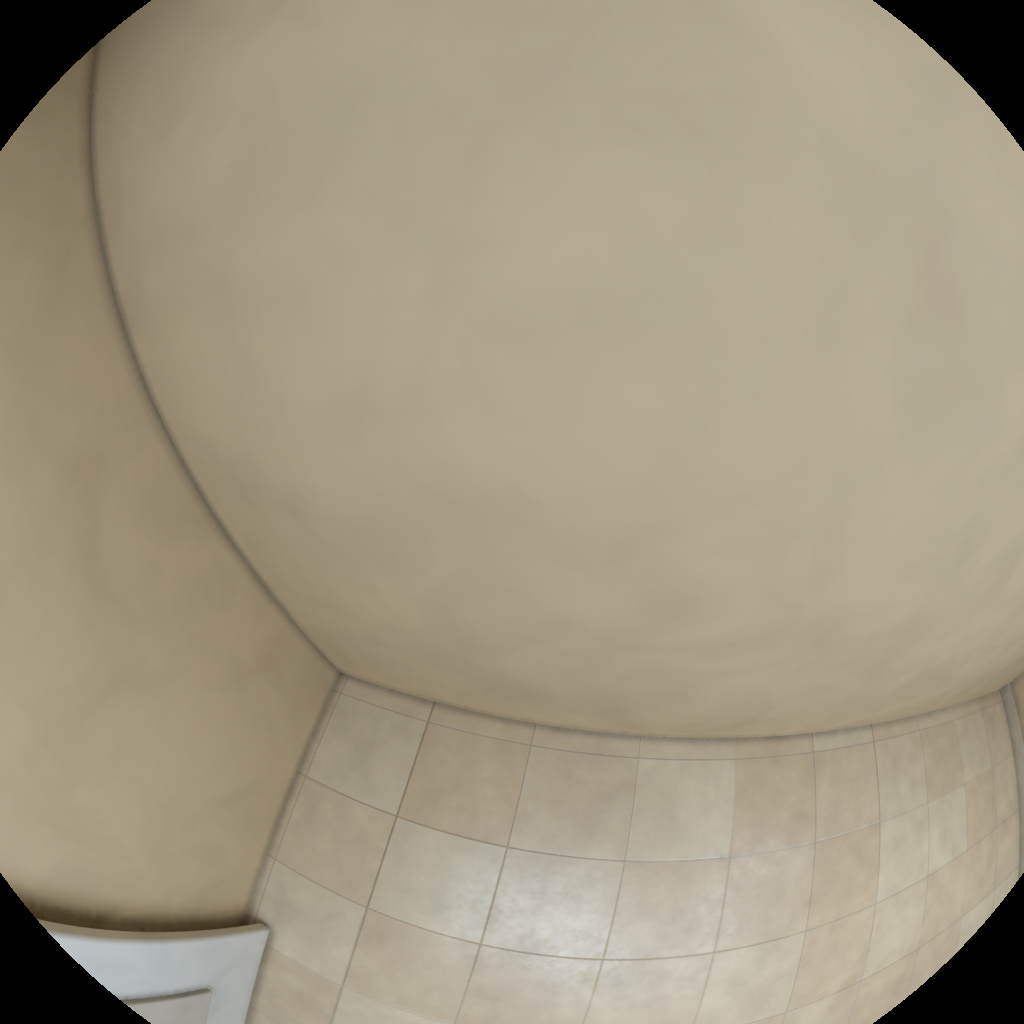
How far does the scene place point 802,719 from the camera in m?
1.042

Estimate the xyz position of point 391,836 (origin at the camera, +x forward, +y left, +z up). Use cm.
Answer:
(103.5, 47.0, -126.6)

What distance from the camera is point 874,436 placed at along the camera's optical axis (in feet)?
1.129

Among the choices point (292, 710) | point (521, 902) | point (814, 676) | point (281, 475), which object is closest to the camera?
point (281, 475)

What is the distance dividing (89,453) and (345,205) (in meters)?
0.781

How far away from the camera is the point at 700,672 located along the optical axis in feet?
2.789

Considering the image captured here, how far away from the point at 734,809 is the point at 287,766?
1866mm

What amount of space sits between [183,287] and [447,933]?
1986 millimetres

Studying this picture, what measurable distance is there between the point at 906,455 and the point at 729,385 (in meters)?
0.342

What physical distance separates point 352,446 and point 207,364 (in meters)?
0.357

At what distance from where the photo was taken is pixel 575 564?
25.58 inches

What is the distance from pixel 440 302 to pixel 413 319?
0.043m

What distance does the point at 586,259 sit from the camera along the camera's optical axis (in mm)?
324

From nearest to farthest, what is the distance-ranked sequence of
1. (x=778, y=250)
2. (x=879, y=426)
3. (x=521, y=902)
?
(x=778, y=250) < (x=879, y=426) < (x=521, y=902)

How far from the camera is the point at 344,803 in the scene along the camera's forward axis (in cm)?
111.9

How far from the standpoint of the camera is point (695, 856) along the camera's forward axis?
0.898 m

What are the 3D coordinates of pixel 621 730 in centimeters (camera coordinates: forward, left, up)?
(130.2, -44.1, -88.0)

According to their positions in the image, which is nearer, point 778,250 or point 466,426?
point 778,250

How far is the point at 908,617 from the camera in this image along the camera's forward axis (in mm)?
548

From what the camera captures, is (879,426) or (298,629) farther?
(298,629)

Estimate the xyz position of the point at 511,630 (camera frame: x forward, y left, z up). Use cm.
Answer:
(86.3, 0.1, -28.0)

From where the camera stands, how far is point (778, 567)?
1.796 feet

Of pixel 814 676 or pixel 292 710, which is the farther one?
pixel 292 710
